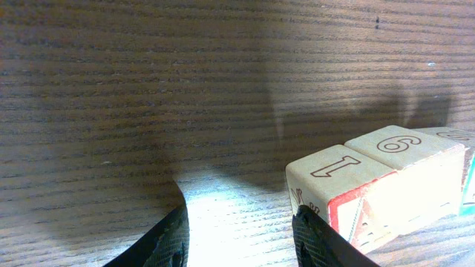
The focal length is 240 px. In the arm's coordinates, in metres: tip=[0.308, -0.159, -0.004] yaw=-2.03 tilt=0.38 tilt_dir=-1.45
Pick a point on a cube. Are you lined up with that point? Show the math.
Cube: at (335, 177)
Going straight down, the gripper lands at: (232, 209)
Gap right in the image ≈ 0.032 m
Gap up in the image ≈ 0.020 m
Image right, in the arm's axes = (cos(yaw), sin(yaw)) = (cos(-2.03), sin(-2.03)) = (-0.443, -0.896)
Image up, in the arm's axes = (-sin(yaw), cos(yaw)) = (0.896, -0.443)
Move = gap right · image right + gap up · image up = 0.032 · (-0.443, -0.896) + 0.020 · (0.896, -0.443) = (0.004, -0.038) m
Goal = tip + move = (0.308, -0.159) + (0.004, -0.038) = (0.312, -0.197) m
Length of the move = √(0.004² + (-0.038)²) = 0.038 m
Lined up (within 0.02 m)? 0.038 ≥ 0.02, so no
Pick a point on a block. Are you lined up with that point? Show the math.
Block: at (424, 156)
Going straight down, the gripper lands at: (232, 209)
Gap right in the image ≈ 0.064 m
Gap up in the image ≈ 0.028 m
Image right, in the arm's axes = (cos(yaw), sin(yaw)) = (cos(-2.03), sin(-2.03)) = (-0.443, -0.896)
Image up, in the arm's axes = (-sin(yaw), cos(yaw)) = (0.896, -0.443)
Move = gap right · image right + gap up · image up = 0.064 · (-0.443, -0.896) + 0.028 · (0.896, -0.443) = (-0.003, -0.070) m
Goal = tip + move = (0.308, -0.159) + (-0.003, -0.070) = (0.305, -0.229) m
Length of the move = √((-0.003)² + (-0.070)²) = 0.070 m
Lined up (within 0.02 m)? 0.070 ≥ 0.02, so no
